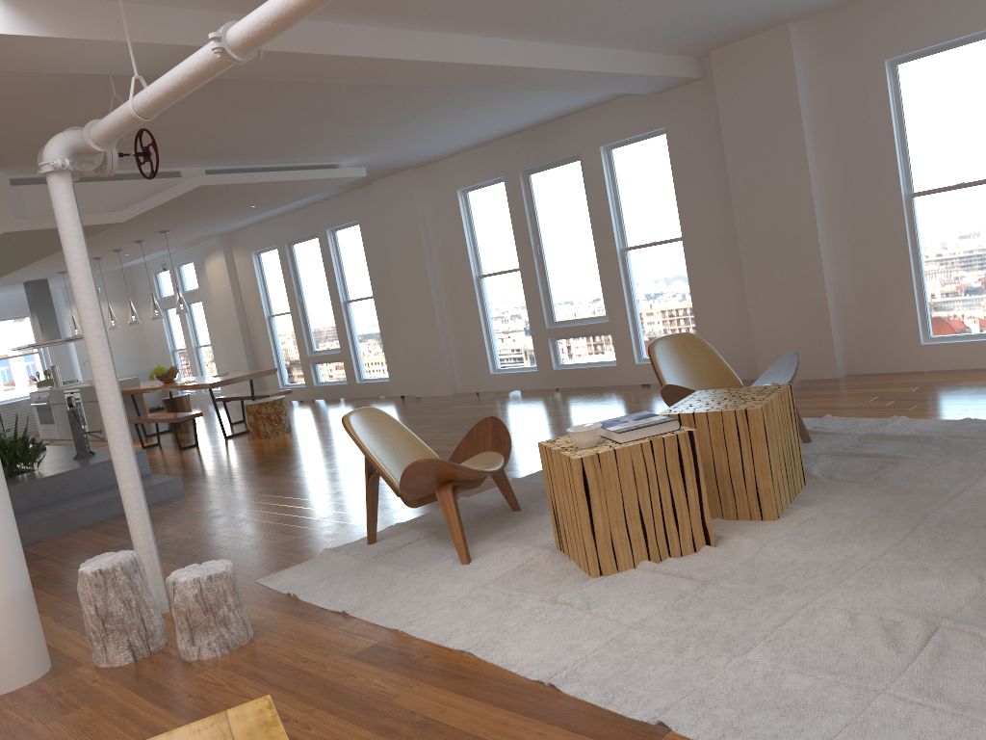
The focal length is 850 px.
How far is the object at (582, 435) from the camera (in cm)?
362.7
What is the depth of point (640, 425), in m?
3.706
